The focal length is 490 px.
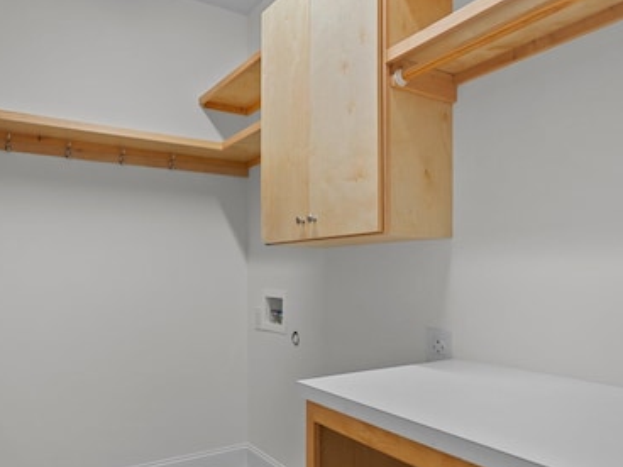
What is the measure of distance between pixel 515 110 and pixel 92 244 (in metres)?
2.02

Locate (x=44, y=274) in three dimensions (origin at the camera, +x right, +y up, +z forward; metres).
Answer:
(-1.30, -0.21, 2.37)

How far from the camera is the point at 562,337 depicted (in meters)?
1.33

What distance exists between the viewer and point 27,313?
7.59ft

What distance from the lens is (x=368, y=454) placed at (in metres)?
1.33

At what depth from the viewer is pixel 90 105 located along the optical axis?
8.33 feet

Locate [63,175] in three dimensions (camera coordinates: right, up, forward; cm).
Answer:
(-123, 28, 245)

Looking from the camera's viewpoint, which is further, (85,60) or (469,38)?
(85,60)

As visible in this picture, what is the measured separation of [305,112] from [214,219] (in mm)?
1279

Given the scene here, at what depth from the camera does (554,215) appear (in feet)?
4.54

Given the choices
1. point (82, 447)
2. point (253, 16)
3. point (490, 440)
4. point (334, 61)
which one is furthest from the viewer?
point (253, 16)

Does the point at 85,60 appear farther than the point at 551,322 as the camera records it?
Yes

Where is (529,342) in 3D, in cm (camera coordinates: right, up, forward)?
(62, -32, 141)

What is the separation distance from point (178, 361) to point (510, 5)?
7.49 feet

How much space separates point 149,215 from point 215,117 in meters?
0.70

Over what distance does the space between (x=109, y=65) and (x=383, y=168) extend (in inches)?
72.2

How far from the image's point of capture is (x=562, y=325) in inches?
52.7

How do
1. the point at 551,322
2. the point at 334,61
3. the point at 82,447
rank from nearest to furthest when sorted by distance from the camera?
the point at 551,322
the point at 334,61
the point at 82,447

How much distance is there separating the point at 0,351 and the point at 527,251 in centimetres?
227

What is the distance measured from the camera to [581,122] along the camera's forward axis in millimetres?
1341

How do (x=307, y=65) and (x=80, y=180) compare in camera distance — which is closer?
(x=307, y=65)

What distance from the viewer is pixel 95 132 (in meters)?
2.30

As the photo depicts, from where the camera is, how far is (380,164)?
57.2 inches
